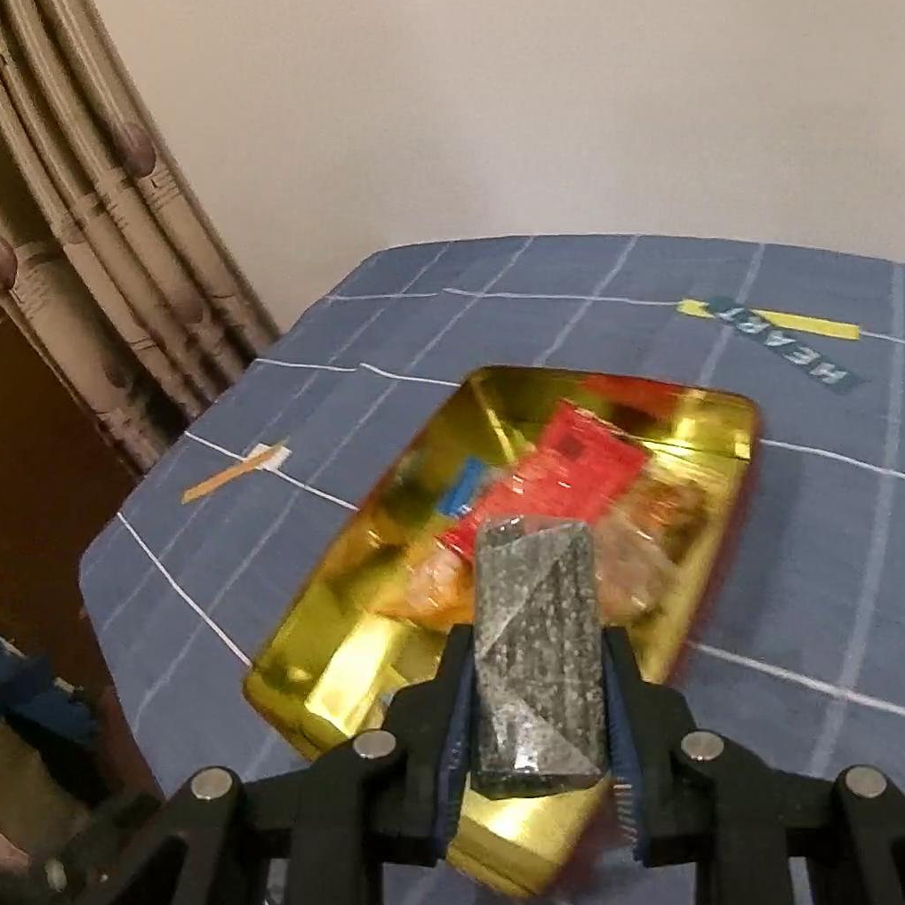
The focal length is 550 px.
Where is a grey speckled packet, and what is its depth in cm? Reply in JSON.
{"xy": [538, 737], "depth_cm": 9.8}
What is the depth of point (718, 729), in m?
0.200
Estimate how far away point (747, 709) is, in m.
0.201
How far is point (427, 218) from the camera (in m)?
0.616
